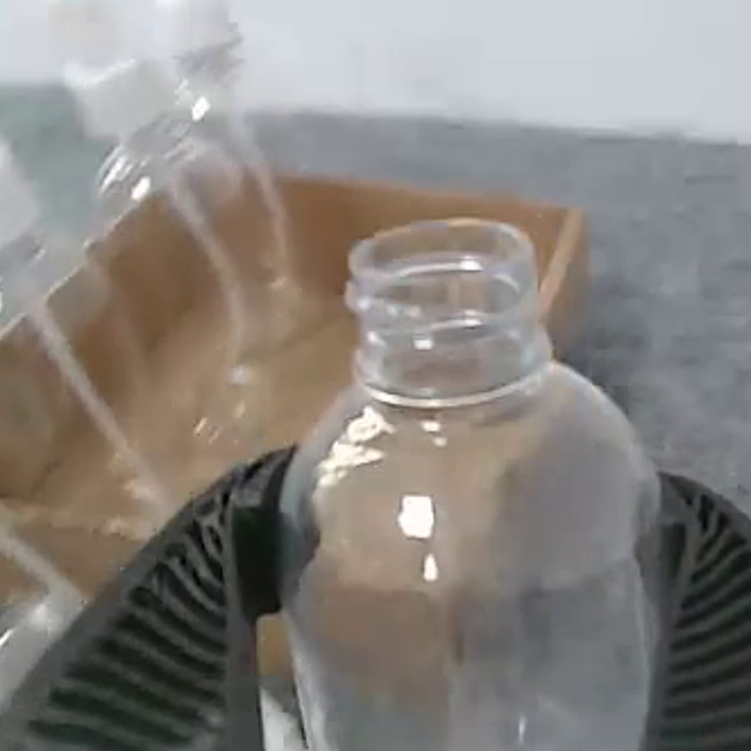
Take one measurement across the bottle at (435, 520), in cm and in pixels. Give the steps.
Actual span ≈ 4.2 cm
Endpoints: (282, 520), (656, 520)
Span in pixels = 656 - 282 = 374 px
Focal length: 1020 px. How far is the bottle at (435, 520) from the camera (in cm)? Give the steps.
Depth = focal length · actual span / span in pixels = 1020 · 4.2 / 374 = 11.5 cm
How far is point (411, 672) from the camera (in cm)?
10.8
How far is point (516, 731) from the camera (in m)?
0.11
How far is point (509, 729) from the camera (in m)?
0.11
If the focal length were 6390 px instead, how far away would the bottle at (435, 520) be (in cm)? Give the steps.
Depth = focal length · actual span / span in pixels = 6390 · 4.2 / 374 = 71.8 cm
